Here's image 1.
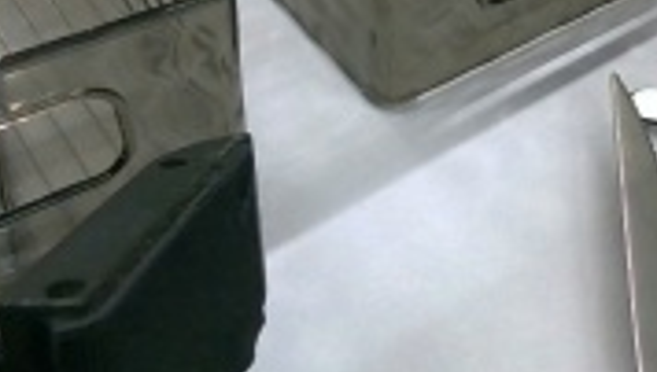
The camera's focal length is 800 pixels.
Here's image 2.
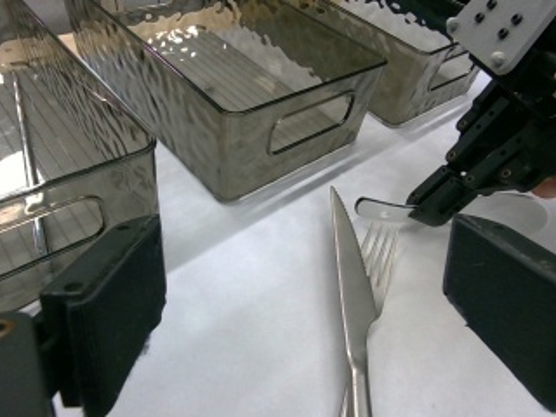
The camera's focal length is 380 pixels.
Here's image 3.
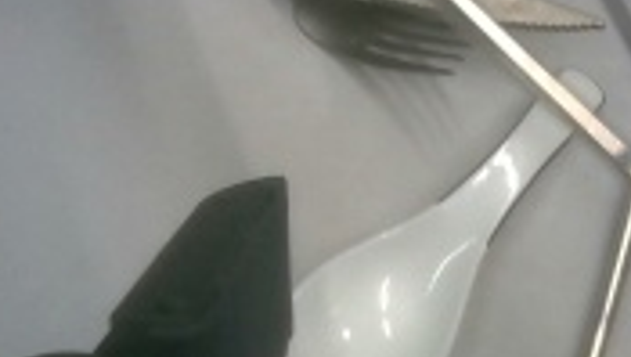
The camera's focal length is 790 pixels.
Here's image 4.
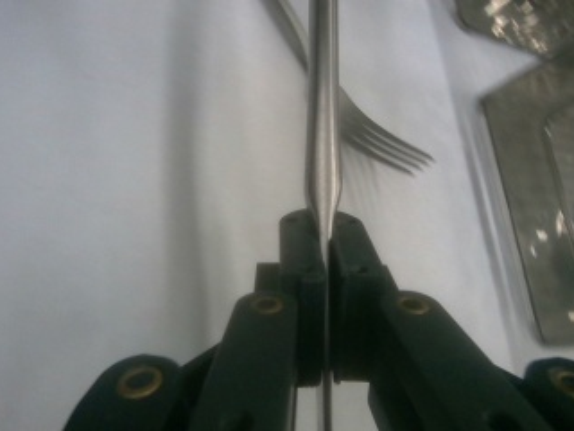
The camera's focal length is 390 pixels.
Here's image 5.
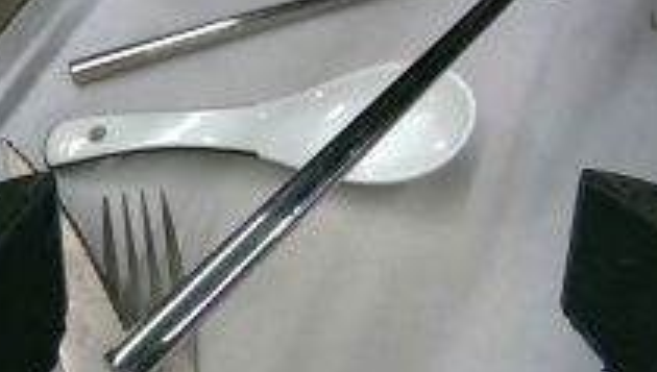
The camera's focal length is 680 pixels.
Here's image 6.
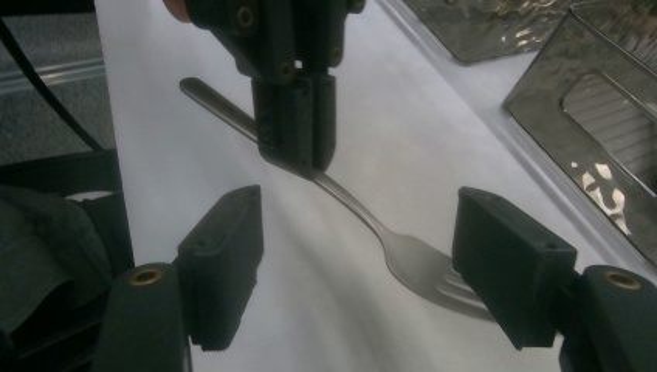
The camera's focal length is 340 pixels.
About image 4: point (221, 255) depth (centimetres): 13.8
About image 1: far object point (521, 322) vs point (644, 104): point (644, 104)
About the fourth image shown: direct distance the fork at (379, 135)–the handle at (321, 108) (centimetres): 10.3
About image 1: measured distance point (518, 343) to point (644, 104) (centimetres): 10.0
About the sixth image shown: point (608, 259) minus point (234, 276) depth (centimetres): 12.2
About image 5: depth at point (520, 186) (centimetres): 22.3
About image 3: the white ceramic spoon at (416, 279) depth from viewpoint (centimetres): 21.1
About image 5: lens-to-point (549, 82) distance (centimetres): 24.3
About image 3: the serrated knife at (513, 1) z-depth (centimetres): 23.2
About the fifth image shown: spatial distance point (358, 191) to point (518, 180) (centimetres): 5.1
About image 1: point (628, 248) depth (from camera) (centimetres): 21.3
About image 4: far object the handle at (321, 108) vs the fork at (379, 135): fork
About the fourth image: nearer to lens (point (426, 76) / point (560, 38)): point (426, 76)
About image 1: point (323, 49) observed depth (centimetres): 28.4
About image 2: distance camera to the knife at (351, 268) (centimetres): 22.7
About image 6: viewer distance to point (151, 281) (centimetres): 6.2
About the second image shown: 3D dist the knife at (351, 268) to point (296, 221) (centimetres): 5.8
